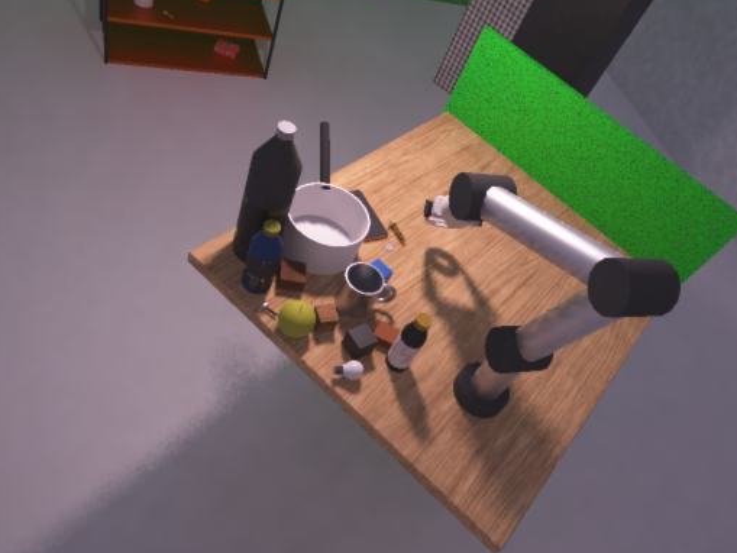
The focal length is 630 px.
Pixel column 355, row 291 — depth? 1.19 meters
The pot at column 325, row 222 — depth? 1.38 meters
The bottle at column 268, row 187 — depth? 1.09 meters
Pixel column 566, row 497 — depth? 2.11 meters
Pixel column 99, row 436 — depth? 1.78 meters
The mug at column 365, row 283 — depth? 1.27 meters
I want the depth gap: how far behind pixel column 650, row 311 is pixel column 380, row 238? 0.56 meters
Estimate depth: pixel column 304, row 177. 2.69 meters
